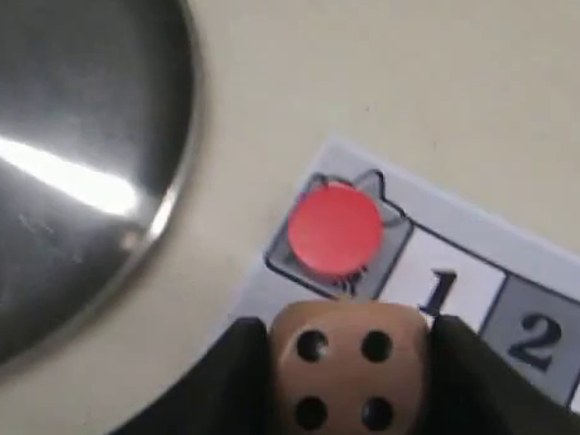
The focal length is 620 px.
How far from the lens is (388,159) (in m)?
0.28

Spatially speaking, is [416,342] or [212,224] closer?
[416,342]

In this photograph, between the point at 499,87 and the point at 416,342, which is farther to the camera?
the point at 499,87

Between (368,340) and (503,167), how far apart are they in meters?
0.20

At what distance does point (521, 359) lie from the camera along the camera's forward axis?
0.871 ft

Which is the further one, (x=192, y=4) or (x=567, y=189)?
(x=192, y=4)

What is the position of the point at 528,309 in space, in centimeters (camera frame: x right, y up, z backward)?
(10.5, -4.0, -27.0)

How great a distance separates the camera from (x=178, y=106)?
28.3cm

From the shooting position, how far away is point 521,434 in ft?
0.24

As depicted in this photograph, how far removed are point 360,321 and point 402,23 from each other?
0.734 ft

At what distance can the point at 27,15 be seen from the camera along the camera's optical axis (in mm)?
300

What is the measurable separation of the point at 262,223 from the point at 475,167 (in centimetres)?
10.2

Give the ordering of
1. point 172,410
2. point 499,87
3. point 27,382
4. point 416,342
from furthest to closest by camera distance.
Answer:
point 499,87 → point 27,382 → point 416,342 → point 172,410

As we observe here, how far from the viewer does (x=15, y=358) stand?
10.17 inches

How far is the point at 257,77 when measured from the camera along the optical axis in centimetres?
29.5

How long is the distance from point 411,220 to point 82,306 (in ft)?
0.48

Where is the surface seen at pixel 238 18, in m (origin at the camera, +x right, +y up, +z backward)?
(-0.025, 0.096, -0.302)

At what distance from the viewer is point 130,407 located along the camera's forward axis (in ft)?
0.87

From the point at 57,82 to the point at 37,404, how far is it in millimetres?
141

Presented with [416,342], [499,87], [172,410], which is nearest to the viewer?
[172,410]

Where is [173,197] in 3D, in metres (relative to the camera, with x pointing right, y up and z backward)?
(-0.050, 0.008, -0.270)

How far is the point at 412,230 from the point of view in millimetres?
278

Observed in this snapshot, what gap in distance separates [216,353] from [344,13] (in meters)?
0.24
